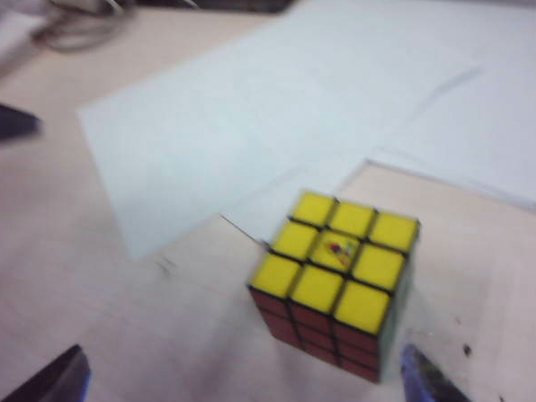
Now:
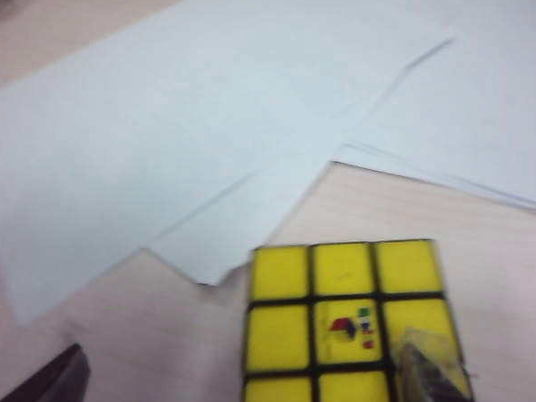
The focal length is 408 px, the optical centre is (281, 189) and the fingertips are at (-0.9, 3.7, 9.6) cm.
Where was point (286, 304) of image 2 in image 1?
[308, 225]
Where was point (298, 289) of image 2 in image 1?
[319, 220]
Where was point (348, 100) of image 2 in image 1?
[386, 113]
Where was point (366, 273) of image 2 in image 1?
[363, 226]
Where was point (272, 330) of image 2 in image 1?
[293, 235]
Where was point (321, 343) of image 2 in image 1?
[317, 250]
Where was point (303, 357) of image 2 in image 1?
[303, 254]
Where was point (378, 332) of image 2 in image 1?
[352, 257]
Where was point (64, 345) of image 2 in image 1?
[162, 275]
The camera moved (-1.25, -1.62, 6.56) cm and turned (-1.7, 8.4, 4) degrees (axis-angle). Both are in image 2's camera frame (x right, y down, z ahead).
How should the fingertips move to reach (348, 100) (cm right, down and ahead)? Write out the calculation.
In image 1: (386, 113)
Lens distortion: small
With the camera's turn undone = (386, 113) rotated by (1.7, -8.4, -4) degrees = (319, 98)
Shift in x = 319 - 348 = -29 px
Pixels from centre = 319 - 281 = 38 px
Depth = (focal length × move right - pixels from centre × move ahead) / shift = (408 × (-1.25) - 38 × 6.56) / (-29) = (-510 - 249.28) / (-29) = -759.28 / (-29) = 26.2 cm
Right of the camera = (x - centre x) × depth / focal length = (348 - 281) × 26.2 / 408 = 4.3 cm
Down from the camera = (y - centre y) × depth / focal length = (100 - 189) × 26.2 / 408 = -5.7 cm
From the fingertips = (right, down, depth) - fingertips = (4.3, -5.7, 26.2) - (-0.9, 3.7, 9.6) = (5.2, -9.4, 16.6) cm
Is that point where the fingertips would close? no
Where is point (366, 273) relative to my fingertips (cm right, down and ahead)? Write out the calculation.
In image 1: (363, 226)
Lens distortion: small
With the camera's turn undone = (363, 226) rotated by (1.7, -8.4, -4) degrees = (304, 210)
Shift in y = 210 - 273 = -63 px
Pixels from centre = 210 - 189 = 21 px
Depth = (focal length × move down - pixels from centre × move ahead) / shift = (408 × (-1.62) - 21 × 6.56) / (-63) = (-660.96 - 137.76) / (-63) = -798.72 / (-63) = 12.7 cm
Right of the camera = (x - centre x) × depth / focal length = (366 - 281) × 12.7 / 408 = 2.6 cm
Down from the camera = (y - centre y) × depth / focal length = (273 - 189) × 12.7 / 408 = 2.6 cm
From the fingertips = (right, down, depth) - fingertips = (2.6, 2.6, 12.7) - (-0.9, 3.7, 9.6) = (3.5, -1.1, 3.1) cm
Is that point where the fingertips would close? no
